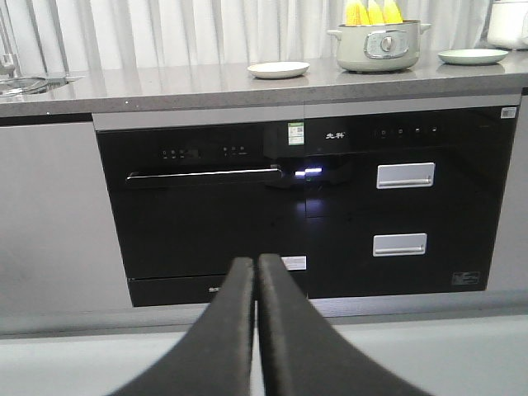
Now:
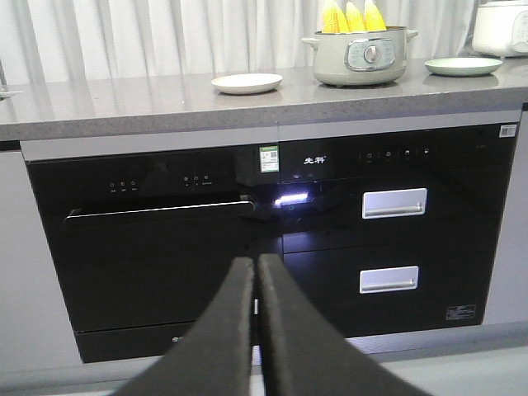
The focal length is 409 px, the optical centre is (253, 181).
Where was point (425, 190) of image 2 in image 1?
[433, 164]
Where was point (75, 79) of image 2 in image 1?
[127, 68]
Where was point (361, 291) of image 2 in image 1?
[374, 254]
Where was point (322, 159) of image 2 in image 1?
[341, 135]
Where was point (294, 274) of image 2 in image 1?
[315, 236]
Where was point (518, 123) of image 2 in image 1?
[518, 106]
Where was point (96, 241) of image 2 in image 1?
[149, 200]
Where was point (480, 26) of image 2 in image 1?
[494, 21]
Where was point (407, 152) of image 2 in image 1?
[417, 130]
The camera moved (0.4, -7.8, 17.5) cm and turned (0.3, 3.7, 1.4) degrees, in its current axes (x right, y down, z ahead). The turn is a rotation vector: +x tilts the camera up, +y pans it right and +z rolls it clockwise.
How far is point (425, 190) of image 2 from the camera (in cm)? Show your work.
Match in image 1: (433, 164)
Lens distortion: small
Corrected for the turn = (433, 164) rotated by (-0.3, -3.7, -1.4) degrees = (402, 163)
Shift in y = 163 - 190 = -27 px
Pixels from centre = 163 - 181 = -18 px
Depth = (focal length · move down - pixels from centre · move ahead) / shift = (409 · (-7.8) - (-18) · 17.5) / (-27) = (-3190.2 - (-315)) / (-27) = -2875.2 / (-27) = 106.5 cm
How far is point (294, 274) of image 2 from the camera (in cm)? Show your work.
Match in image 1: (315, 236)
Lens distortion: small
Corrected for the turn = (315, 236) rotated by (-0.3, -3.7, -1.4) degrees = (290, 237)
Shift in y = 237 - 274 = -37 px
Pixels from centre = 237 - 181 = 56 px
Depth = (focal length · move down - pixels from centre · move ahead) / shift = (409 · (-7.8) - 56 · 17.5) / (-37) = (-3190.2 - 980) / (-37) = -4170.2 / (-37) = 112.7 cm
